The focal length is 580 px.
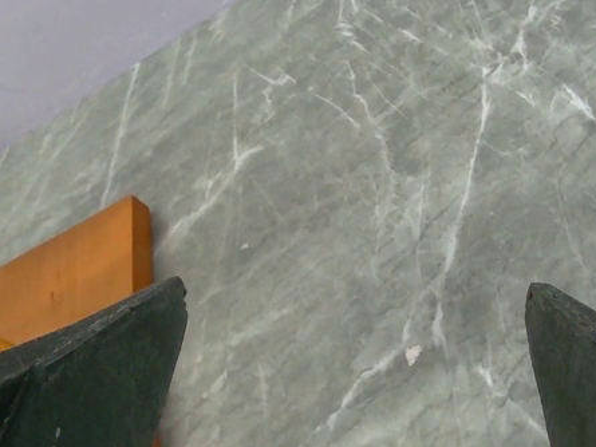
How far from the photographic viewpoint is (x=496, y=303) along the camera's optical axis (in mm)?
260

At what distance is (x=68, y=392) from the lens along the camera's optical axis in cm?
10.1

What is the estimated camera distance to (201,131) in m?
0.45

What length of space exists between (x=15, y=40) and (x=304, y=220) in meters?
0.34

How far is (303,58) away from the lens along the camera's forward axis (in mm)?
436

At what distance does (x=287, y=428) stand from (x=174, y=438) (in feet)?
0.22

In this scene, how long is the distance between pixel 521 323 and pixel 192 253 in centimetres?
21.2

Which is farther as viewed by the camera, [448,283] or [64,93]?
[64,93]

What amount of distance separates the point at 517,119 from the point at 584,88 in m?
0.04

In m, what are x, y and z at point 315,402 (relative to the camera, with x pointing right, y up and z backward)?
(0.009, -0.086, -0.280)

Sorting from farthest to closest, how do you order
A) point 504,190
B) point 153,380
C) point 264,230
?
1. point 264,230
2. point 504,190
3. point 153,380

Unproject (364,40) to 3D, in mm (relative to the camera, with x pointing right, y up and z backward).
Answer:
(48, 131, -412)

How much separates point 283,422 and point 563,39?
26.4 centimetres

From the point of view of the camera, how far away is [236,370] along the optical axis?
0.31 meters

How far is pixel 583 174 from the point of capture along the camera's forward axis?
0.889ft

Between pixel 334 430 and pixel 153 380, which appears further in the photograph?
pixel 334 430

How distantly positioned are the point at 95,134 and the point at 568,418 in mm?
483

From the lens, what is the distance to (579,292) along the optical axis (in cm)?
24.3

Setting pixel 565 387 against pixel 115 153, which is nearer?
pixel 565 387

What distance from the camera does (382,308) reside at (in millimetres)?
289

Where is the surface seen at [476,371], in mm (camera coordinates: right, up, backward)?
(78, -65, -248)

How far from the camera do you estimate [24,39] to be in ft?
1.73

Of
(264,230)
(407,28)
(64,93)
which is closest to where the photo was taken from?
(264,230)
